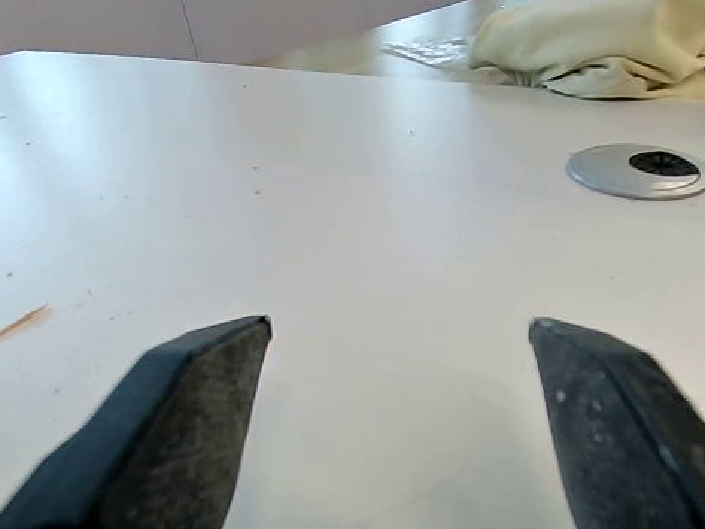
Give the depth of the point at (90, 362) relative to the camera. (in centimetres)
Approximately 14.1 cm.

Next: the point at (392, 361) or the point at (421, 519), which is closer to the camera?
The point at (421, 519).

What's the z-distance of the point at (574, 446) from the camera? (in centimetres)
Approximately 7.2 cm.

